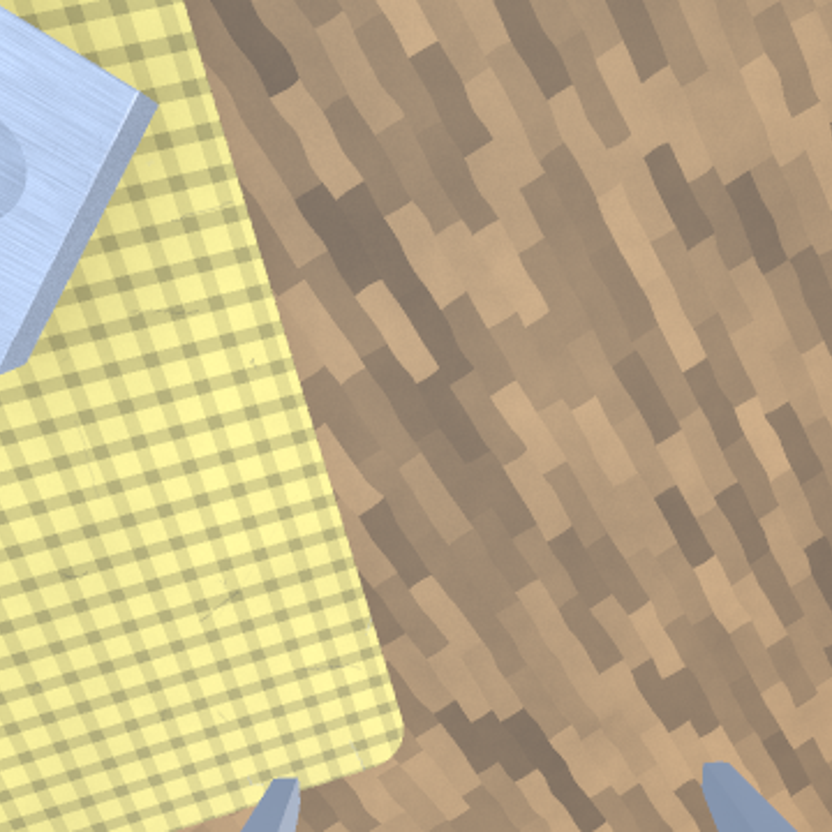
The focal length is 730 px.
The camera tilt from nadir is 15°.
